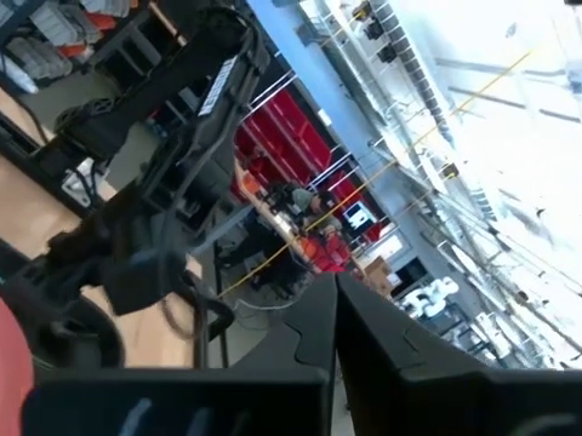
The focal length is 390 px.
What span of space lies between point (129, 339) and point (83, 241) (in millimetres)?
226

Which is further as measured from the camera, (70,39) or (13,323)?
(70,39)

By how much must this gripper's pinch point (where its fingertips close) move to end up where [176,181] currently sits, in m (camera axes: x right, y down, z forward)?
(-0.119, -0.054, 0.258)

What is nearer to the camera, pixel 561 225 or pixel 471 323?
pixel 561 225

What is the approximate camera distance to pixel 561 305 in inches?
184.69

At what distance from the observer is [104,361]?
485 mm

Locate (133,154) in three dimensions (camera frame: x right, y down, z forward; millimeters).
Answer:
(-1443, -586, 3600)

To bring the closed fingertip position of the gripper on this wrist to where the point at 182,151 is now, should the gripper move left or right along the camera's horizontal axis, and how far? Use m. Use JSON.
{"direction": "left", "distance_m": 0.114}

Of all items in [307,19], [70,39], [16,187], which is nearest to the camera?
[16,187]

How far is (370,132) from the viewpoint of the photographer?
5.027m

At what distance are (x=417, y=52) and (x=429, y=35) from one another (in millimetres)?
202

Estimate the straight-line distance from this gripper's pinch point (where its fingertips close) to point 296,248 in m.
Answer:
2.828

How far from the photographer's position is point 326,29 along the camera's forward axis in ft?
15.223

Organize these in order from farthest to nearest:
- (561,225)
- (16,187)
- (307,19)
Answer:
(307,19) > (561,225) > (16,187)

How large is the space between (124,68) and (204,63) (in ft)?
12.662

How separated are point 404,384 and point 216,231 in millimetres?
3075

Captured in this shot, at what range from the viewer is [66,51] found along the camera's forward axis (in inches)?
116.49

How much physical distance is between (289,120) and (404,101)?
1.471 metres

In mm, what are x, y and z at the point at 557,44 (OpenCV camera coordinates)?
(1910, -1249, 2760)

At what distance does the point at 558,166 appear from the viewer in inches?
143.83

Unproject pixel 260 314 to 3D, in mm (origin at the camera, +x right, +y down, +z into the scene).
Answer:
(-285, 893, 3618)

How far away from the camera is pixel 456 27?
3.579m

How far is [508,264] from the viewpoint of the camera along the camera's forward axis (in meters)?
5.000

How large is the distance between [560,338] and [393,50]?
3981 mm

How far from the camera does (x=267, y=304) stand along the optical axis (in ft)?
12.590

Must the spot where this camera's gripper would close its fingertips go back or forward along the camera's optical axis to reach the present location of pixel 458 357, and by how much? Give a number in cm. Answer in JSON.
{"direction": "back", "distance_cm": 4.9}

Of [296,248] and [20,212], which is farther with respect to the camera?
[296,248]
